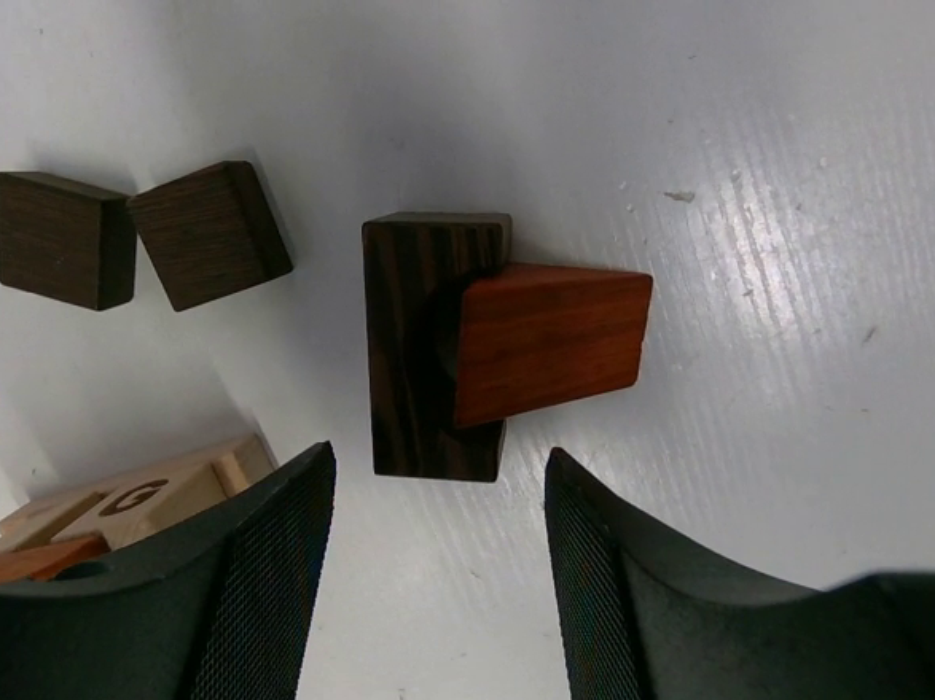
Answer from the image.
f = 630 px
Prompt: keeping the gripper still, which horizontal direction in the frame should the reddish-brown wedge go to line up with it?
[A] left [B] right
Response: [A] left

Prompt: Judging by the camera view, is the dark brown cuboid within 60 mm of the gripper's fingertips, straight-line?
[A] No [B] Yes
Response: [B] Yes

